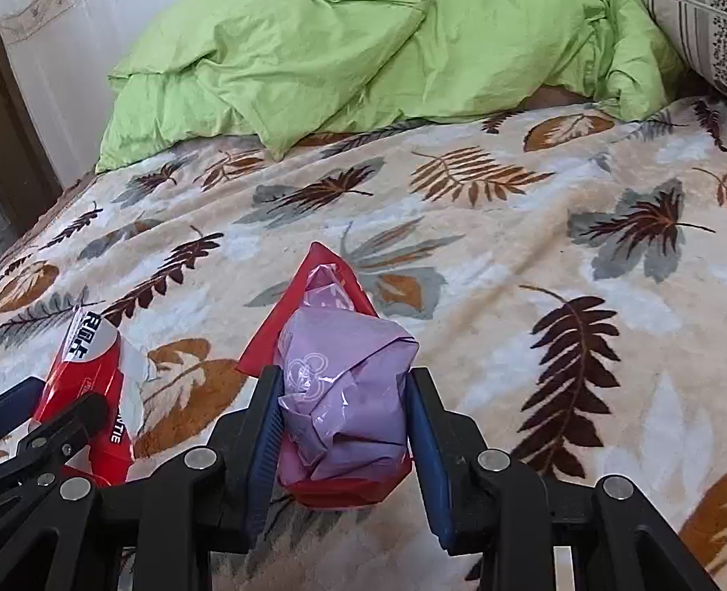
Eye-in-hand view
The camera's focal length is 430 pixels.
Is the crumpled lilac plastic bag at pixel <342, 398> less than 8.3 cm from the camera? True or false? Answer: False.
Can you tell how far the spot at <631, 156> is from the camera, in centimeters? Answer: I'd say 38.8 cm.
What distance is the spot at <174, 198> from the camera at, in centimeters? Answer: Roughly 57.1 cm from the viewpoint.
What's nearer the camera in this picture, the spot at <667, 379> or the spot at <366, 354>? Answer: The spot at <366, 354> is nearer the lens.
